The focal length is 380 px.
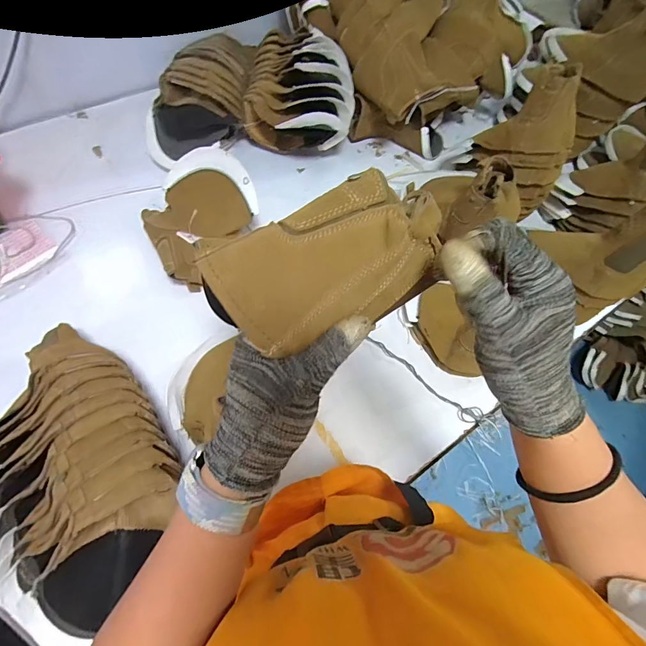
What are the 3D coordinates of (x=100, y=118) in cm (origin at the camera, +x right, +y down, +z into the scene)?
(-61.8, -56.8, 106.2)

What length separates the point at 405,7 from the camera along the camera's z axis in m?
0.921

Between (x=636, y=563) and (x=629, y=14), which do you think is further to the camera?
(x=629, y=14)

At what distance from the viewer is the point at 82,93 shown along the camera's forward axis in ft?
3.559

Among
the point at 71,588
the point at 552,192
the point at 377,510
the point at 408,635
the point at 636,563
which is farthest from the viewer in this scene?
the point at 552,192

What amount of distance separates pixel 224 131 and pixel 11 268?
56.1 centimetres

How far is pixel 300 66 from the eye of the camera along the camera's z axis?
0.903 metres

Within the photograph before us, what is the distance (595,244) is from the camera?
2.438 feet

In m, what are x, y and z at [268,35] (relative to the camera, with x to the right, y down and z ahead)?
(-0.147, -0.773, 1.031)

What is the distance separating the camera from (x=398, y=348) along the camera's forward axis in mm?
747

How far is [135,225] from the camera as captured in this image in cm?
85.4

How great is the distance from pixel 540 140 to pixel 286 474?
79.7 cm

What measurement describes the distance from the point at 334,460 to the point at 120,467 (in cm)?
32.8

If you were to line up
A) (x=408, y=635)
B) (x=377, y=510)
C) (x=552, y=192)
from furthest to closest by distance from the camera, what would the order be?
(x=552, y=192) → (x=377, y=510) → (x=408, y=635)

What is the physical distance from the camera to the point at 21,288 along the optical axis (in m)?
0.782

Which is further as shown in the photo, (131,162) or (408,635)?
(131,162)

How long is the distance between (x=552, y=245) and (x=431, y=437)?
50.8 centimetres

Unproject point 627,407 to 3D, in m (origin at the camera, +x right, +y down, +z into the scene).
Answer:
(1.280, 0.356, 1.609)

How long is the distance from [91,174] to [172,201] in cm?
34.7

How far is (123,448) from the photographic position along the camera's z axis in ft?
1.584

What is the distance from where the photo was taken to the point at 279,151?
1.028 meters

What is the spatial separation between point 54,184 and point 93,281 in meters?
0.317

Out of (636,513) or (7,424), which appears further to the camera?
(7,424)
